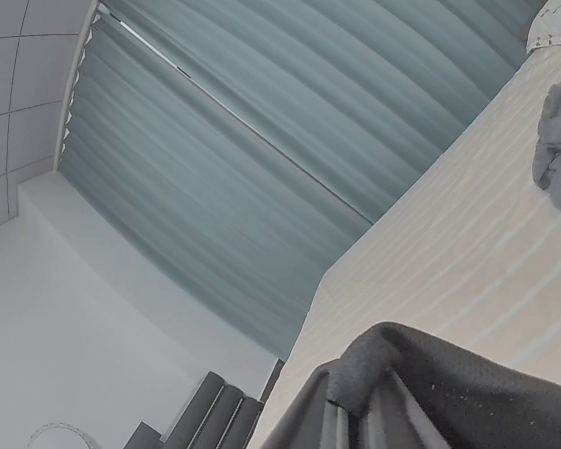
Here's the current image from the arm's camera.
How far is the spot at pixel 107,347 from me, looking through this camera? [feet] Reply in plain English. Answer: Estimated at 7.5 ft.
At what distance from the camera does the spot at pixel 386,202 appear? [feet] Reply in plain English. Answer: It's about 5.5 ft away.
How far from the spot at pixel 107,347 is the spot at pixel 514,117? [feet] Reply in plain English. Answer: About 9.8 ft, straight-line.
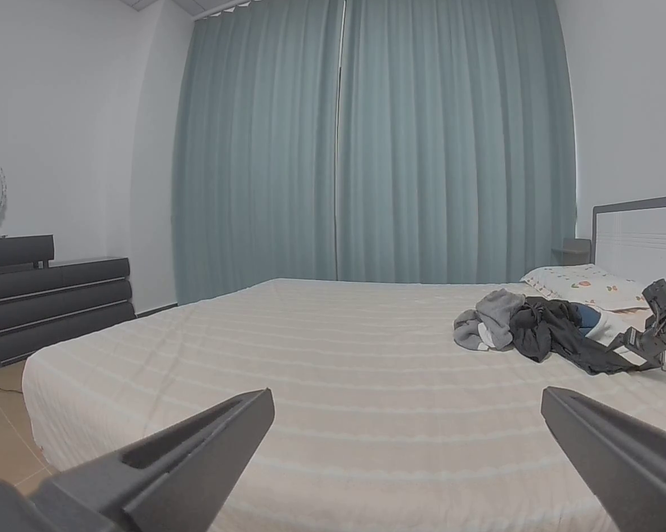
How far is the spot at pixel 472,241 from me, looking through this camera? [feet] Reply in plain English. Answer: Estimated at 5.8 ft.
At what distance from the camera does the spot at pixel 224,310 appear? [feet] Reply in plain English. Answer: It's about 3.8 ft away.
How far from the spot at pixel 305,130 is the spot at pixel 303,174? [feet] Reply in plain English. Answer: About 1.1 ft, straight-line.
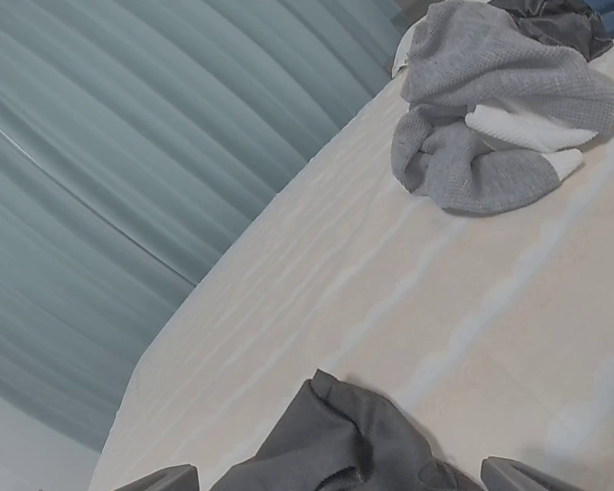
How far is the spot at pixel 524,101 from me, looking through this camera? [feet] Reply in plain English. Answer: Estimated at 0.6 ft.
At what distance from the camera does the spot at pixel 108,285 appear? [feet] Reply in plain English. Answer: It's about 4.6 ft away.
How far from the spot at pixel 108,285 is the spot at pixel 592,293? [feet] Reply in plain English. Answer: About 5.7 ft, straight-line.
